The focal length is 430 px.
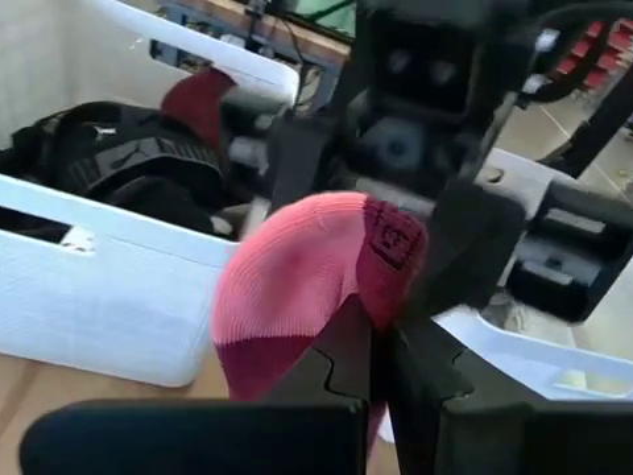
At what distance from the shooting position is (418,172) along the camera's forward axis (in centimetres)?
18.4

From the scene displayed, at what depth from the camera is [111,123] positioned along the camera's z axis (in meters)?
0.409

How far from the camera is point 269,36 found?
1.501 meters

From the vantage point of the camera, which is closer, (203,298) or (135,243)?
(135,243)

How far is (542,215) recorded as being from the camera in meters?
0.161

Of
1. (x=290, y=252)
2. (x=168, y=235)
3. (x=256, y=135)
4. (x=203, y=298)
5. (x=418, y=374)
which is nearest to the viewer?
(x=418, y=374)

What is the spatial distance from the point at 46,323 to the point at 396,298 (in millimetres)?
353

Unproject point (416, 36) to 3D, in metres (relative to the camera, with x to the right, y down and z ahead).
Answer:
(0.038, -0.077, 0.162)

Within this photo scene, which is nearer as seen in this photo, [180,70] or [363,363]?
[363,363]

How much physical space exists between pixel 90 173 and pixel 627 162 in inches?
226.96

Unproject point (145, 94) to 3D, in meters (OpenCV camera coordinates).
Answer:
(-0.225, -0.189, 0.575)

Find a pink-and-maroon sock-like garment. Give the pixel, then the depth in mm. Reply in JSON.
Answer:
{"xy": [307, 276], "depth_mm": 108}

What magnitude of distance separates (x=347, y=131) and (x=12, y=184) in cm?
20.3

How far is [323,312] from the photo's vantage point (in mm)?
109

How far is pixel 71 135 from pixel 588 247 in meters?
0.426

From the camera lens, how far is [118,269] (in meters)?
0.303

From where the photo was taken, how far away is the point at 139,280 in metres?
0.310

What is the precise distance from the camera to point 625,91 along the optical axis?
0.560m
